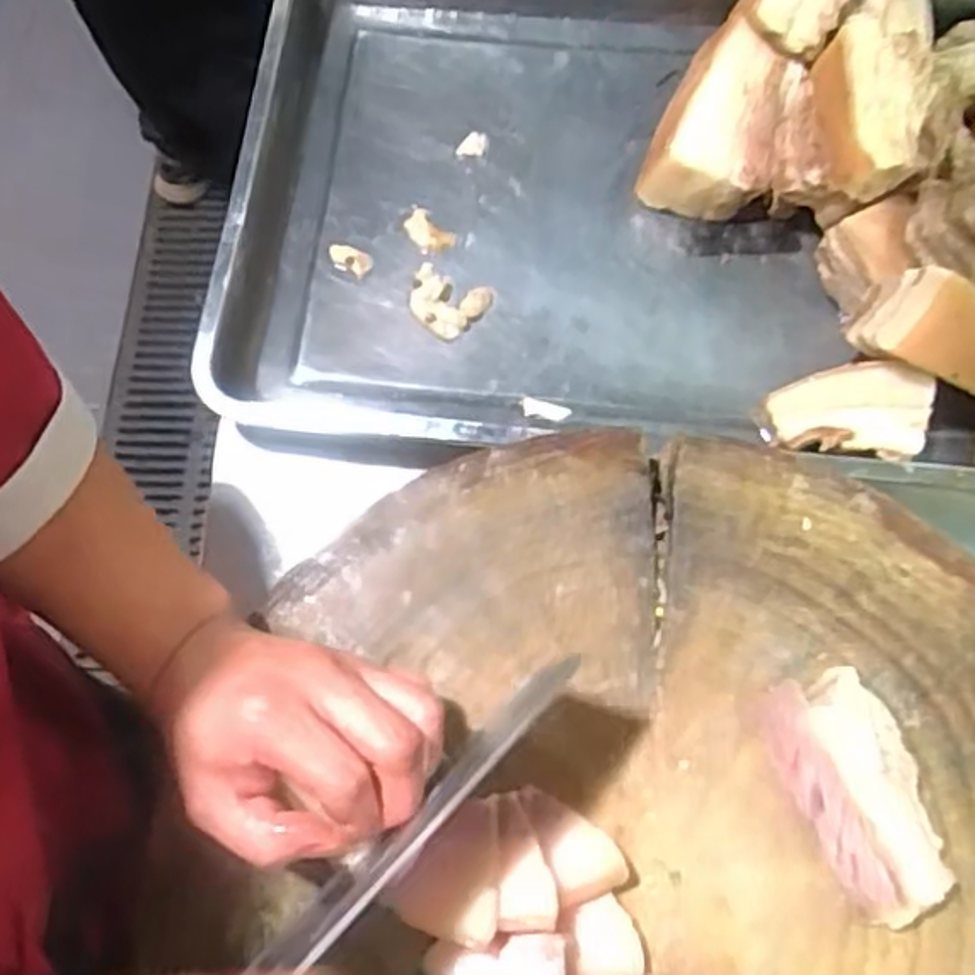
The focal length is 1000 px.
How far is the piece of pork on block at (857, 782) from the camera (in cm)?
45.3
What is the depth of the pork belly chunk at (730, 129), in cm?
68.5
